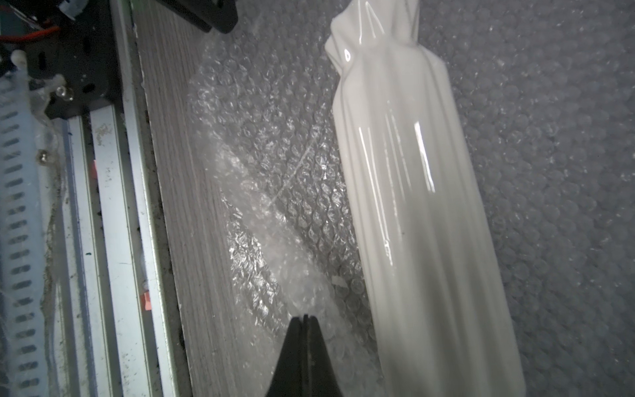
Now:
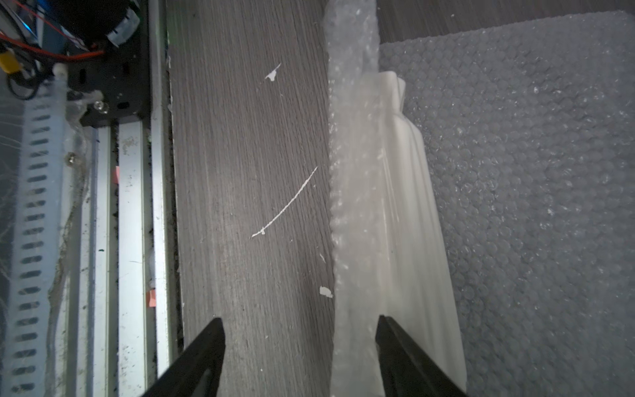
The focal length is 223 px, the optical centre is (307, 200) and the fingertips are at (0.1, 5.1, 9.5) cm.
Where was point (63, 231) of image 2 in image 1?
[46, 237]
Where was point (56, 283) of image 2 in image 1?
[47, 293]
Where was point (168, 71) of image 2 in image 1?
[135, 42]
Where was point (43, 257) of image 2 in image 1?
[30, 266]
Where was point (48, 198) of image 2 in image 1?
[28, 202]
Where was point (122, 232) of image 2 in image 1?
[107, 232]
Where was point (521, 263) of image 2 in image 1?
[593, 229]
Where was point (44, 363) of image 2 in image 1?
[46, 375]
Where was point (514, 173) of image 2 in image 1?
[582, 111]
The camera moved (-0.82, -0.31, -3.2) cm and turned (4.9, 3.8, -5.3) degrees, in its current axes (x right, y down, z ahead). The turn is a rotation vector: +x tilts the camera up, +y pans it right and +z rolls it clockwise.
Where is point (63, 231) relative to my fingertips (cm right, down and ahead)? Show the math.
Same point in image 1: (46, 237)
Lens distortion: small
Corrected for the turn = (46, 237) rotated by (-4.9, -3.8, 5.3) degrees = (0, 233)
Shift in x = 0 - 63 = -63 px
Pixels from centre = 0 - 307 = -307 px
Depth = (focal length × move right - pixels from centre × move ahead) / shift = (223 × (-0.82) - (-307) × (-3.2)) / (-63) = (-182.86 - 982.4) / (-63) = -1165.26 / (-63) = 18.5 cm
Right of the camera ≈ -20.3 cm
Down from the camera ≈ 2.4 cm
Offset = (right, down, depth) - fingertips = (-20.3, 2.4, 18.5) - (0.1, 5.1, 9.5) = (-20.4, -2.7, 9.0) cm
Is that point where the fingertips would close? no
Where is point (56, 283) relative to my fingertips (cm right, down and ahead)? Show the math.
Same point in image 1: (47, 293)
Lens distortion: small
Corrected for the turn = (47, 293) rotated by (-4.9, -3.8, 5.3) degrees = (-12, 297)
Shift in x = -12 - 56 = -68 px
Pixels from centre = -12 - 307 = -319 px
Depth = (focal length × move right - pixels from centre × move ahead) / shift = (223 × (-0.82) - (-319) × (-3.2)) / (-68) = (-182.86 - 1020.8) / (-68) = -1203.66 / (-68) = 17.7 cm
Right of the camera ≈ -20.0 cm
Down from the camera ≈ 6.2 cm
Offset = (right, down, depth) - fingertips = (-20.0, 6.2, 17.7) - (0.1, 5.1, 9.5) = (-20.1, 1.1, 8.2) cm
Is that point where the fingertips would close? no
